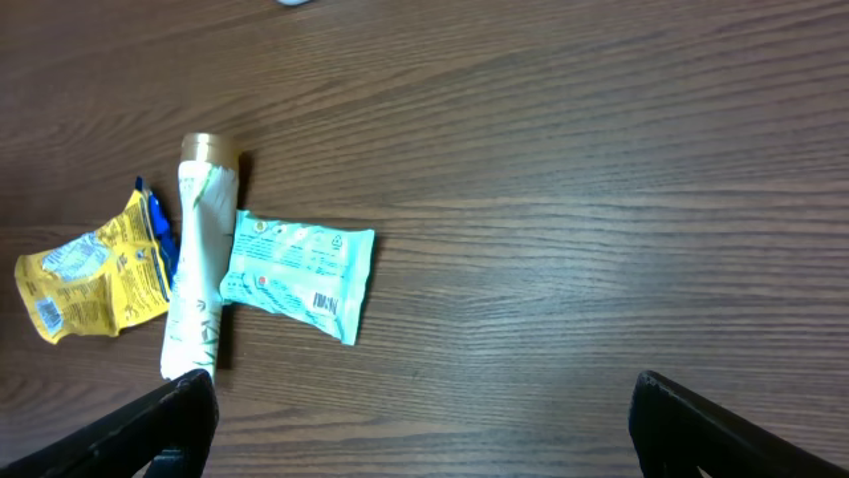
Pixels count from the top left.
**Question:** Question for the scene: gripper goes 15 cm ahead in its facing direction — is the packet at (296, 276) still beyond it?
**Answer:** Yes

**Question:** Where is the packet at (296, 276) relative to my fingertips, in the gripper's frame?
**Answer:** It's 9.8 cm to the left, 9.6 cm down and 21.9 cm forward.

